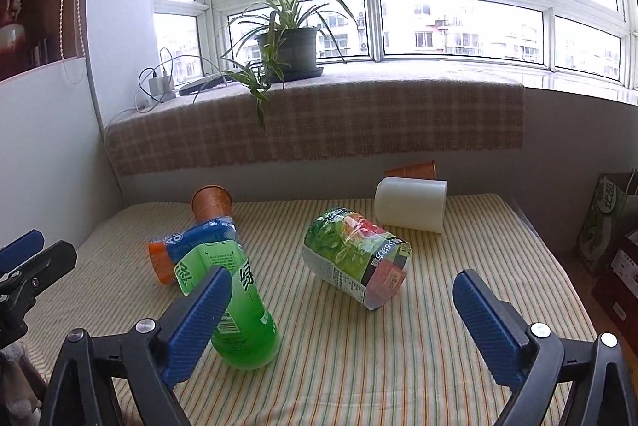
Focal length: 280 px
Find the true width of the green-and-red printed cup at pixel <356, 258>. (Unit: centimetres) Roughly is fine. Approximately 7cm.
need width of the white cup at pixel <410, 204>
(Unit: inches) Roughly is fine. Approximately 3in.
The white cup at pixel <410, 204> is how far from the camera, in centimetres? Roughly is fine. Approximately 37cm.
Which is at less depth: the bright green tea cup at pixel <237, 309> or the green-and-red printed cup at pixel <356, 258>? The bright green tea cup.
